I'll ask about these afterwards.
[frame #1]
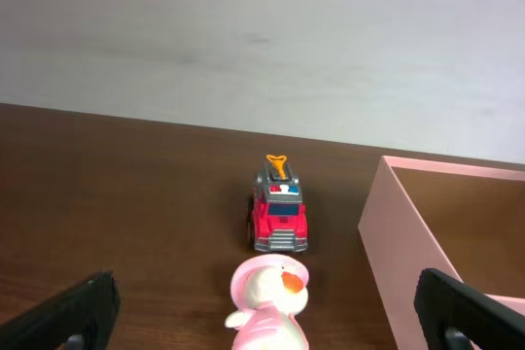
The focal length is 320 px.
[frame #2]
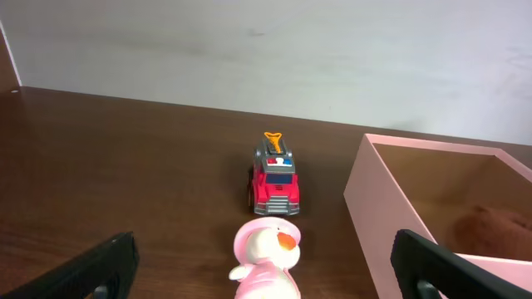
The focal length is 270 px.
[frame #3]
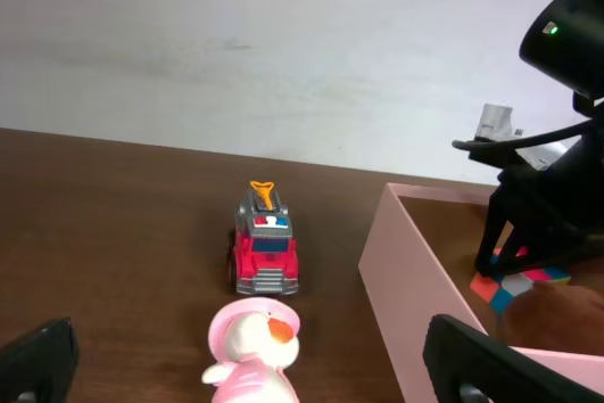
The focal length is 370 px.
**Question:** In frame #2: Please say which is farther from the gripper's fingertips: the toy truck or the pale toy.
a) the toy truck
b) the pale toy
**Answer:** a

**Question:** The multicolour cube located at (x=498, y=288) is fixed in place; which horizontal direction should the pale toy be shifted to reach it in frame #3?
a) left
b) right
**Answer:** b

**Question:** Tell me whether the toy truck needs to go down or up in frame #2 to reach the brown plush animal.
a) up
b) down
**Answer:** b

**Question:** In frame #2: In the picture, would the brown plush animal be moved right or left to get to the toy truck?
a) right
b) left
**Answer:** b

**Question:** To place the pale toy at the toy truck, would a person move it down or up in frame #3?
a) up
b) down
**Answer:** a

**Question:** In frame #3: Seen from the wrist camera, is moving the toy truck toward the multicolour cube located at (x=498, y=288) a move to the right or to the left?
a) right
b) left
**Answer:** a

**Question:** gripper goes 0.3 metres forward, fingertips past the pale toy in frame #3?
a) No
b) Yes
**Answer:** b

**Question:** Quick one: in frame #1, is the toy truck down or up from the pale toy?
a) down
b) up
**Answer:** b

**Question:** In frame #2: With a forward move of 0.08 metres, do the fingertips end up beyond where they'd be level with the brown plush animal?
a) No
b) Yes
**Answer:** a

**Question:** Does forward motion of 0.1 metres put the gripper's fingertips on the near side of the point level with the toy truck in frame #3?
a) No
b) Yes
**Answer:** b

